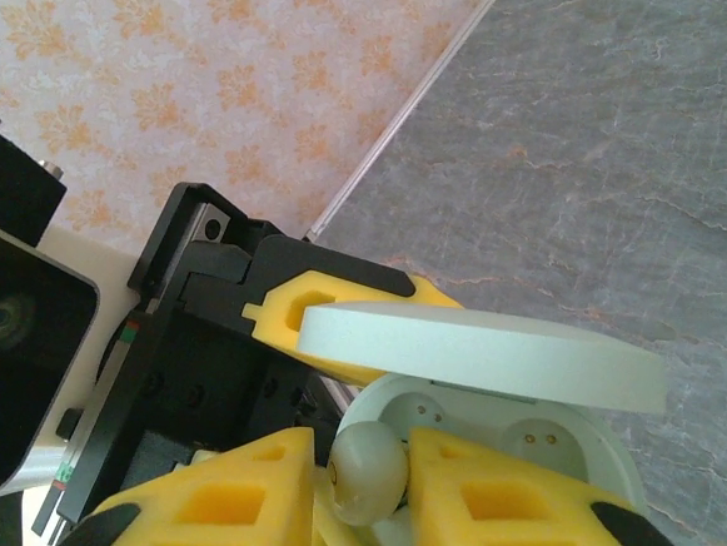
The spot at [558, 38] further away than the mint charging case near [482, 355]?
Answer:
Yes.
Please identify which of the spot at [49, 147] and the spot at [491, 386] is nearest the camera. Use a full sentence.
Answer:
Of the spot at [49, 147] and the spot at [491, 386], the shallower in depth is the spot at [491, 386].
Give a pixel on the pale earbud, and its distance along the optical axis in mm.
Answer:
[368, 472], 85 mm
Estimate the distance between the camera and the spot at [693, 144]. Use a full sentence.
Answer:
From the lens, the spot at [693, 144] is about 369 mm away.
